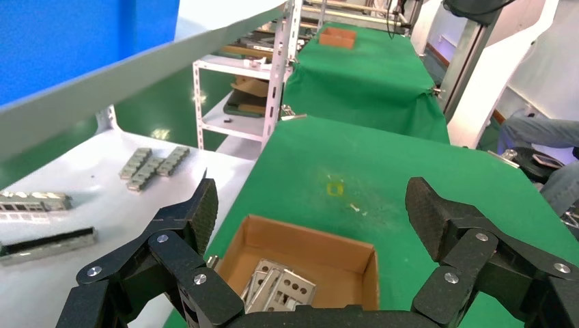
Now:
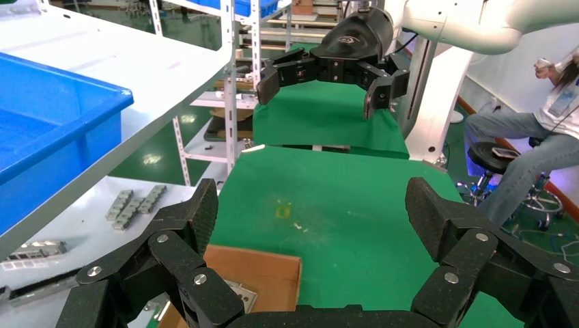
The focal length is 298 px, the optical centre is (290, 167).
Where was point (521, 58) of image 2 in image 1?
[567, 61]
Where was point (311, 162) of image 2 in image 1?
[362, 139]
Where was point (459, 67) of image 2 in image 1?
[510, 62]
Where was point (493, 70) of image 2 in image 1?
[530, 76]
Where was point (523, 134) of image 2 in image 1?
[567, 144]
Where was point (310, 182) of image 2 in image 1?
[363, 160]
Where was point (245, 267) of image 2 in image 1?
[298, 249]
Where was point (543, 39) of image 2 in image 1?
out of view
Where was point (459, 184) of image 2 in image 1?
hidden
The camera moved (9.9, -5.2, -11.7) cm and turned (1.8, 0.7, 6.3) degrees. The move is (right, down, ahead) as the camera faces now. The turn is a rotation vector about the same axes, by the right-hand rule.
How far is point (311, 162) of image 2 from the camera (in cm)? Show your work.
In image 1: (362, 139)
Lens distortion: small
Corrected for the turn = (362, 139) rotated by (-1.8, -0.7, -6.3) degrees = (355, 141)
Shift in x = 355 − 311 = 44 px
Pixels from centre = 355 − 290 = 65 px
Depth = (focal length × move right − pixels from centre × move ahead) / shift = (298 × 9.9 − 65 × (-11.7)) / 44 = (2950.2 − (-760.5)) / 44 = 3710.7 / 44 = 84.3 cm
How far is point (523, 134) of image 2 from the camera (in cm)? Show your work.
In image 1: (567, 144)
Lens distortion: small
Corrected for the turn = (567, 144) rotated by (-1.8, -0.7, -6.3) degrees = (556, 124)
Shift in x = 556 − 523 = 33 px
Pixels from centre = 556 − 290 = 266 px
Depth = (focal length × move right − pixels from centre × move ahead) / shift = (298 × 9.9 − 266 × (-11.7)) / 33 = (2950.2 − (-3112.2)) / 33 = 6062.4 / 33 = 183.7 cm
